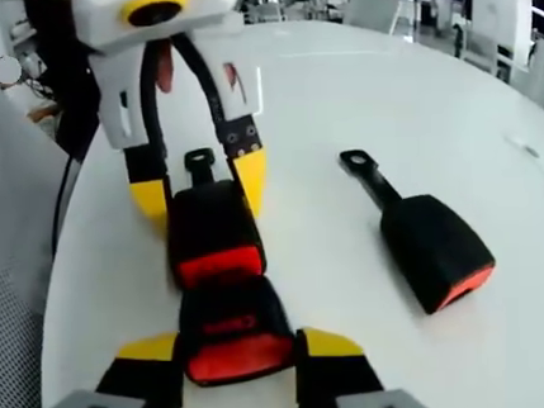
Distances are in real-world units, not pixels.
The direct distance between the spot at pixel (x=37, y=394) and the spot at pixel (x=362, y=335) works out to 21 cm.
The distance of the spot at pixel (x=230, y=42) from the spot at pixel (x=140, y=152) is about 8 cm.
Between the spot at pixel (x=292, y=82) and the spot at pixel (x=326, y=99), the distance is 9 cm.
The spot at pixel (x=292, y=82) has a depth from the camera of 40 cm.
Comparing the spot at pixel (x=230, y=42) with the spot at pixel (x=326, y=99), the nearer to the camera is the spot at pixel (x=230, y=42).
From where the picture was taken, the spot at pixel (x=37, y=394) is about 9 cm away.
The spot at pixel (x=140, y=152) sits 14 cm from the camera.
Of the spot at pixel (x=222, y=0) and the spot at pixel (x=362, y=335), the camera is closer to the spot at pixel (x=222, y=0).
